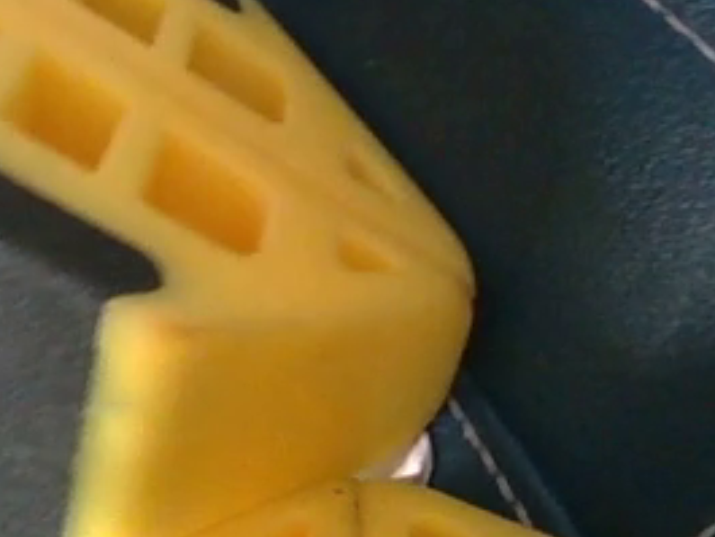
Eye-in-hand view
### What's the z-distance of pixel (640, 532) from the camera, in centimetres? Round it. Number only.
9

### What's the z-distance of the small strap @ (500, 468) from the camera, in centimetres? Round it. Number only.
9

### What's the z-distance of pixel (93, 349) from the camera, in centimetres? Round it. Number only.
7

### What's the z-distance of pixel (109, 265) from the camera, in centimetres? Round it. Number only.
7

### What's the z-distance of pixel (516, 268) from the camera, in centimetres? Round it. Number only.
9

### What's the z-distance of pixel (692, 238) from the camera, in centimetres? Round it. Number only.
8

